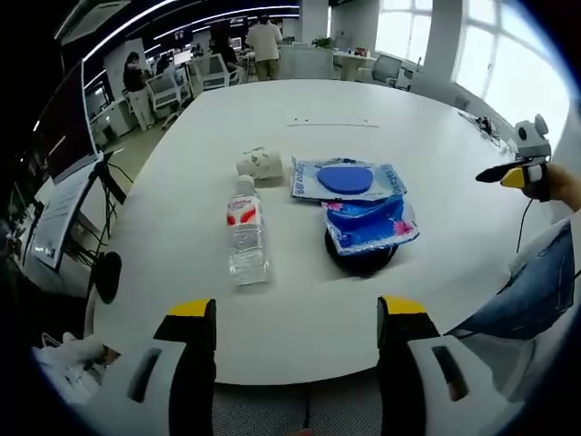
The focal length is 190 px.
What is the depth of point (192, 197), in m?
0.346
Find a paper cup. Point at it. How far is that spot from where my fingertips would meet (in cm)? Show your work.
Where the fingertips would meet: pixel (293, 289), depth ≈ 12.4 cm
Paper cup: pixel (259, 163), depth ≈ 32.5 cm
Forward = object depth - fingertip depth = 32.5 - 12.4 = 20.1 cm
Right of the fingertips ≈ -6.4 cm
Down from the fingertips ≈ -14.3 cm
Distance = √(forward² + right² + down²) = √(20.1² + (-6.4)² + (-14.3)²) = 25.5 cm
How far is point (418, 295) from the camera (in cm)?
23.1
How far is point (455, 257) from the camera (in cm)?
26.3
